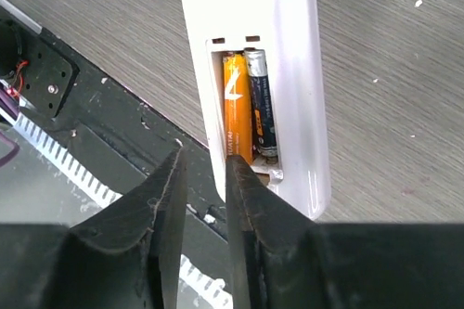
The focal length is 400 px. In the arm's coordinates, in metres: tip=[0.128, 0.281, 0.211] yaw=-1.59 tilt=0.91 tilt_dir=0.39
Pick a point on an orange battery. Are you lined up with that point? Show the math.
Orange battery: pixel (238, 132)
Going straight down, the gripper lands at: (218, 156)
Error right in the image ≈ 0.012 m
Error up in the image ≈ 0.011 m
Image right, in the arm's axes = (cos(yaw), sin(yaw)) = (cos(-1.59), sin(-1.59)) = (-0.019, -1.000)
Image up, in the arm's axes = (-sin(yaw), cos(yaw)) = (1.000, -0.019)
Move = error right × image right + error up × image up = 0.012 × (-0.019, -1.000) + 0.011 × (1.000, -0.019) = (0.011, -0.012) m
Goal = tip + move = (0.128, 0.281) + (0.011, -0.012) = (0.139, 0.269) m
Length of the move = √(0.011² + (-0.012)²) = 0.016 m
Lined up (within 0.02 m)? 0.016 < 0.02, so yes
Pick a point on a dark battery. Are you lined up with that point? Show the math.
Dark battery: pixel (255, 54)
Going straight down, the gripper lands at: (218, 156)
Error right in the image ≈ 0.019 m
Error up in the image ≈ 0.039 m
Image right, in the arm's axes = (cos(yaw), sin(yaw)) = (cos(-1.59), sin(-1.59)) = (-0.019, -1.000)
Image up, in the arm's axes = (-sin(yaw), cos(yaw)) = (1.000, -0.019)
Move = error right × image right + error up × image up = 0.019 × (-0.019, -1.000) + 0.039 × (1.000, -0.019) = (0.039, -0.020) m
Goal = tip + move = (0.128, 0.281) + (0.039, -0.020) = (0.167, 0.261) m
Length of the move = √(0.039² + (-0.020)²) = 0.044 m
Lined up (within 0.02 m)? 0.044 ≥ 0.02, so no
